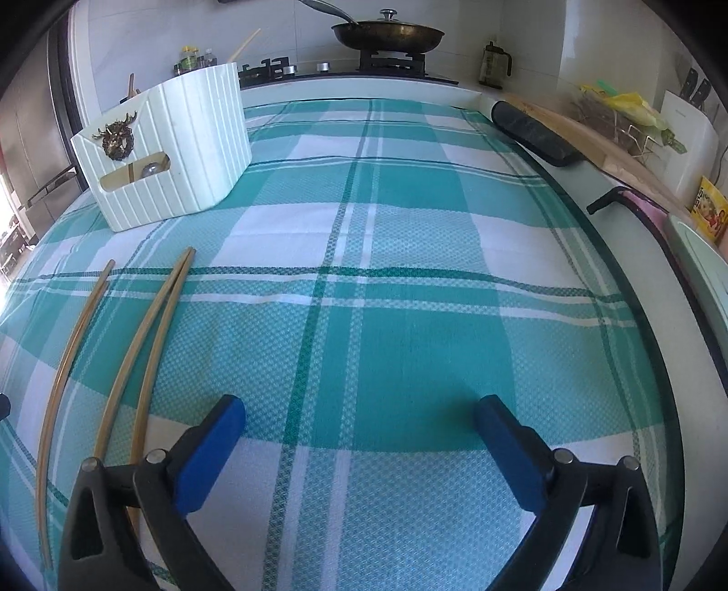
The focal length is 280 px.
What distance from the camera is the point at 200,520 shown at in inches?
3.05

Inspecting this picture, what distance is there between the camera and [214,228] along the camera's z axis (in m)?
0.188

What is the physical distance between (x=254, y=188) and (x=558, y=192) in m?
0.304

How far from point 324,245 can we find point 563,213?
0.220 m

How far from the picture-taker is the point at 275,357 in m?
0.125

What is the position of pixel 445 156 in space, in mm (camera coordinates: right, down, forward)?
(97, -178, 266)

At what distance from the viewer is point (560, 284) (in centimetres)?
15.0

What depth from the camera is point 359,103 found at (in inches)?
16.93

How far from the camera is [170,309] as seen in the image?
0.138 m

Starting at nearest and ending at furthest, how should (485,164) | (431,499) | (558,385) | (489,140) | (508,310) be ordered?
1. (431,499)
2. (558,385)
3. (508,310)
4. (485,164)
5. (489,140)

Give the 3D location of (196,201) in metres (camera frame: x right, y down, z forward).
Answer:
(-0.140, -0.098, 0.197)

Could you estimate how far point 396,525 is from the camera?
8.2 centimetres

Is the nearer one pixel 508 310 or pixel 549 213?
pixel 508 310

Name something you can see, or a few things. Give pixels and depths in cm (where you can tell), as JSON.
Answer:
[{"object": "pan", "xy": [387, 33]}, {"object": "dark roll", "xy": [532, 132], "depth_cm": 24.5}]

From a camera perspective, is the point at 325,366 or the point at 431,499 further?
the point at 325,366

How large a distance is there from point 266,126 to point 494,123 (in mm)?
379

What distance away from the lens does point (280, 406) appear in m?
0.111

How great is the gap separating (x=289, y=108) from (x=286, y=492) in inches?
23.24
